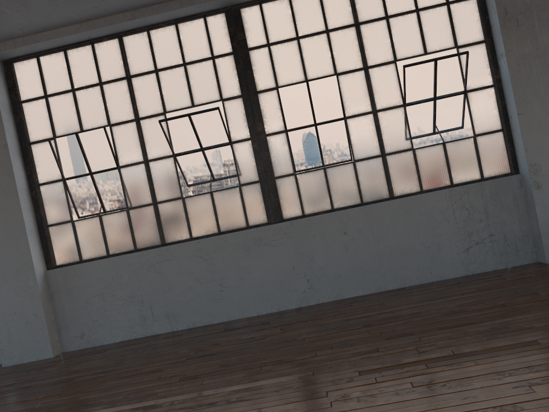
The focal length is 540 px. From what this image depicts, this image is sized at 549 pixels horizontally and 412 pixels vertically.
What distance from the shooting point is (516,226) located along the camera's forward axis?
17.3 feet

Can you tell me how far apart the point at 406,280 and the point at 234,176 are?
83.9 inches

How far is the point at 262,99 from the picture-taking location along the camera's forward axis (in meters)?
5.56

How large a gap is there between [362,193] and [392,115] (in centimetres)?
85

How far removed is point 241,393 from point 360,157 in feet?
9.94

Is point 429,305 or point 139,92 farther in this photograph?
point 139,92

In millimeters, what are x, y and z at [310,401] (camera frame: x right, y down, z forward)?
(191, 1026, 2784)

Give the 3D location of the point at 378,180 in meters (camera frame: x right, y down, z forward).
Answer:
(1.06, -0.26, 5.47)

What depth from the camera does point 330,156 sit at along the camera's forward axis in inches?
222

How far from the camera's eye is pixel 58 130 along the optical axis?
5.74 metres

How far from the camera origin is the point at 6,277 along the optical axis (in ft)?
18.1

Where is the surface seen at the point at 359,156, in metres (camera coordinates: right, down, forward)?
(0.86, -0.51, 5.48)

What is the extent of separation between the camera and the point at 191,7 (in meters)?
5.39

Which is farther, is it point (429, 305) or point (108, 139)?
point (108, 139)

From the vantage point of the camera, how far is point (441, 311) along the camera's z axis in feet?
13.5

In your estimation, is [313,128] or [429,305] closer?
[429,305]

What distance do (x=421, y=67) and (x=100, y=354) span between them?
13.6ft

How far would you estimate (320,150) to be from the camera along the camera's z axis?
5.59 metres

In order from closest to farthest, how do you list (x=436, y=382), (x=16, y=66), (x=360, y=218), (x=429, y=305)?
(x=436, y=382), (x=429, y=305), (x=360, y=218), (x=16, y=66)

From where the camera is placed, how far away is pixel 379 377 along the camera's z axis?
2928 millimetres

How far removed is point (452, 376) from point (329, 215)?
2.85 metres

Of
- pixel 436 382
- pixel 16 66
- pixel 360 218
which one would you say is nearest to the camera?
pixel 436 382

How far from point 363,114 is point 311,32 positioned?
989 millimetres
